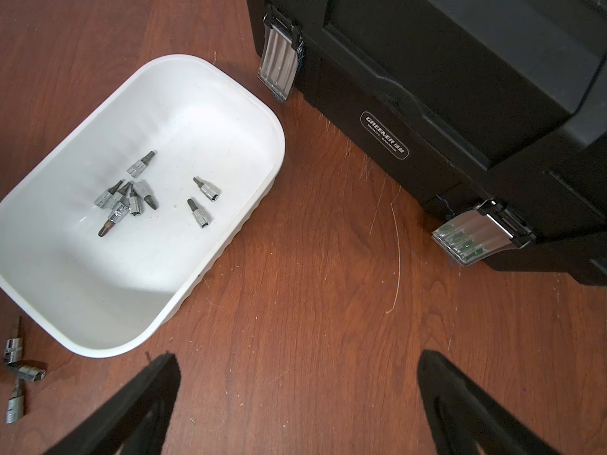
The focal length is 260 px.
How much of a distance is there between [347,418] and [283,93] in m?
0.32

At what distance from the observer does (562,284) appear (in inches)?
11.64

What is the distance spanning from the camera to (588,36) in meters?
0.13

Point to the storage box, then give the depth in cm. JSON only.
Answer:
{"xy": [169, 254], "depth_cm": 26.6}

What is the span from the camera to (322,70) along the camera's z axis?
248mm

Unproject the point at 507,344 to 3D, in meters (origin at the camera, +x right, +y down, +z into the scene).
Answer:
(0.217, 0.117, 0.277)

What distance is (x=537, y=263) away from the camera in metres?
0.23

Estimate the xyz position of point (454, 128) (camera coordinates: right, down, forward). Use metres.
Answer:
(0.112, -0.069, 0.190)

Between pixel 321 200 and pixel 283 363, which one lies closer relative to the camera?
pixel 283 363

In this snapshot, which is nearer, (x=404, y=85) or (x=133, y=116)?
(x=404, y=85)

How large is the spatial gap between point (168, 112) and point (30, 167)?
15.7cm

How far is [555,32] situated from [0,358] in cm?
47.7

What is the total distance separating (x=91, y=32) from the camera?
0.32 m

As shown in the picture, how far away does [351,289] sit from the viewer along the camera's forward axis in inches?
10.86

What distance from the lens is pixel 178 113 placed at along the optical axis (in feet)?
0.97

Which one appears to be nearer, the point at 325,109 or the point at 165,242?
the point at 165,242

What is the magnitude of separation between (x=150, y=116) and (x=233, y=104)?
93mm

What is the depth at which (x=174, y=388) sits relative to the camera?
9.2 centimetres
